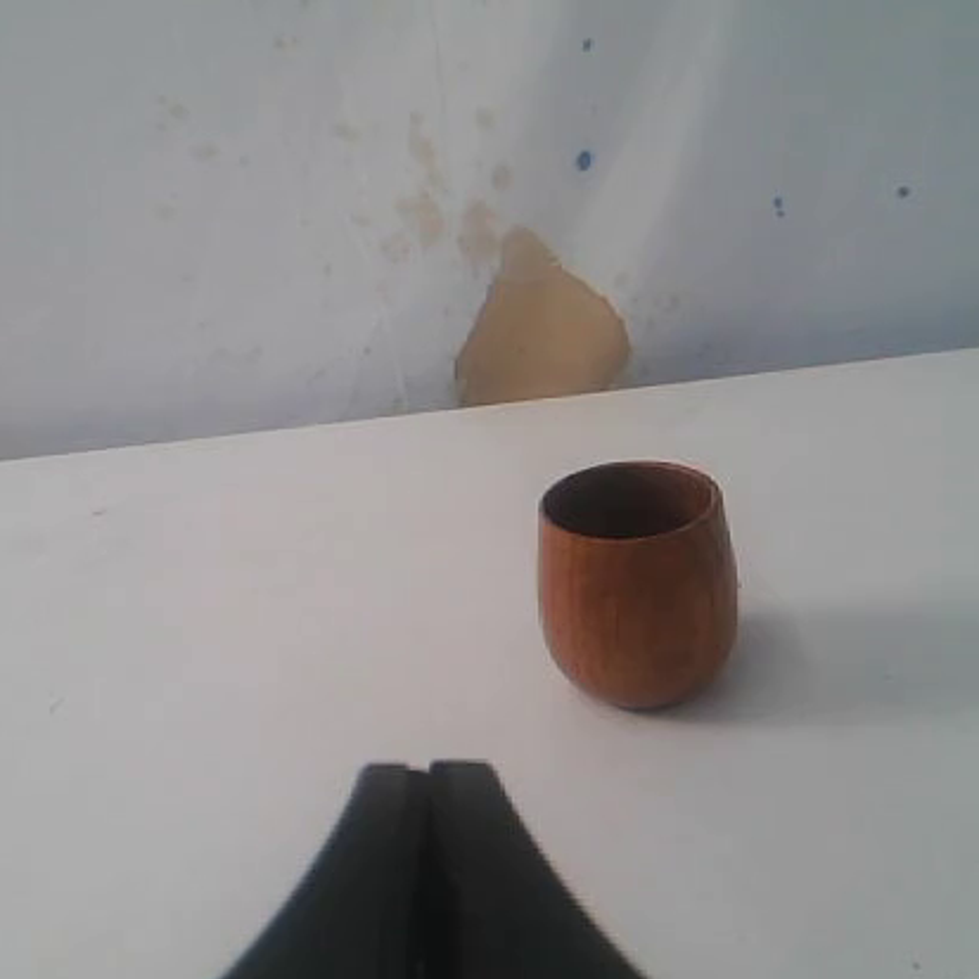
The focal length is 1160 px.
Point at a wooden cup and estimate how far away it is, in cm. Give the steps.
Location: (634, 551)
Opposite edges: (637, 463), (637, 707)
Size in pixels = 707 - 463 = 244 px
True size ≈ 9.3 cm
Depth = focal length × true size / size in pixels = 1160 × 9.3 / 244 = 44.2 cm
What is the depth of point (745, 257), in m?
0.717
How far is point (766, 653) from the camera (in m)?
0.462
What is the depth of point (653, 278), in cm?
72.3
